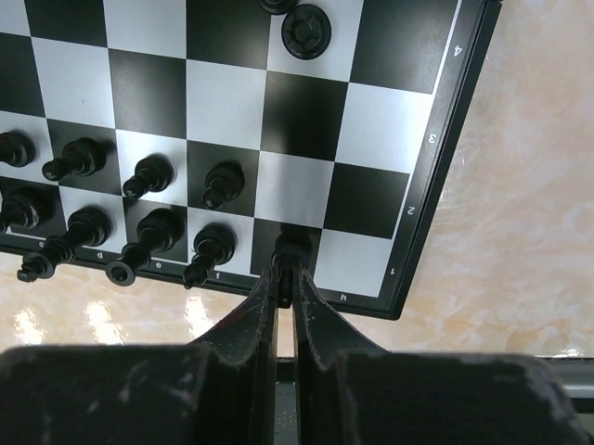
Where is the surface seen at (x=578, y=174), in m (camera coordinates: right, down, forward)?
(0.124, -0.022, 0.158)

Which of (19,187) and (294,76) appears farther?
(19,187)

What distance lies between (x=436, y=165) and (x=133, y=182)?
4.79 inches

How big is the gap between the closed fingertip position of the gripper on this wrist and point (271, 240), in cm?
2.7

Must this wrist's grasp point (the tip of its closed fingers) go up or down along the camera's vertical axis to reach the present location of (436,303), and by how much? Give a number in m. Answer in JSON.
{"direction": "down", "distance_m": 0.022}

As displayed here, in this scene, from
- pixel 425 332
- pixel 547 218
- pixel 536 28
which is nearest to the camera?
pixel 536 28

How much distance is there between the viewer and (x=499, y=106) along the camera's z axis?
0.149 metres

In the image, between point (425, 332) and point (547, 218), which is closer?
point (547, 218)

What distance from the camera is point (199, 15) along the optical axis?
5.18 inches

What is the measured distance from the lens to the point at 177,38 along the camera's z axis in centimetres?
13.6

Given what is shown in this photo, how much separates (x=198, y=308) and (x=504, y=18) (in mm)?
205

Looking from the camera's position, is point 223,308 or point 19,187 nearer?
point 19,187

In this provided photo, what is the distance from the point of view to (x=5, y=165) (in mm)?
169

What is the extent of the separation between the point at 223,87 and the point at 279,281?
79mm

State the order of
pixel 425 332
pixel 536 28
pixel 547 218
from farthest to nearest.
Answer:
pixel 425 332
pixel 547 218
pixel 536 28

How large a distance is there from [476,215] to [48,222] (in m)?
0.210

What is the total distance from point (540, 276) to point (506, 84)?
99 millimetres

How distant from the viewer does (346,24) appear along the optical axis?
0.128m

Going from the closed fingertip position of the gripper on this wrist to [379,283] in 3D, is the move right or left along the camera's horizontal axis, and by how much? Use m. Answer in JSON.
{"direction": "right", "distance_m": 0.043}

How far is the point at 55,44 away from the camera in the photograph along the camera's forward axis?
5.58 inches

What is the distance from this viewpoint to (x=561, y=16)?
13.3cm

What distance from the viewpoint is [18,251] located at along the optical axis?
19.2 centimetres

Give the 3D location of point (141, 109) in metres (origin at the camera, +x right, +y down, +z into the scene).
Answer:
(-0.064, -0.048, 0.150)

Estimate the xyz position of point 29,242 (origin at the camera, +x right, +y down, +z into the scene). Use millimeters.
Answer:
(-140, 9, 188)

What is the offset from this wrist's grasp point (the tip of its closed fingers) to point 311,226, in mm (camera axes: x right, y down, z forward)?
(10, -20, 17)

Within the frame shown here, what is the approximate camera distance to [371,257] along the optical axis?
6.68 inches

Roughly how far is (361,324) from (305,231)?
76 mm
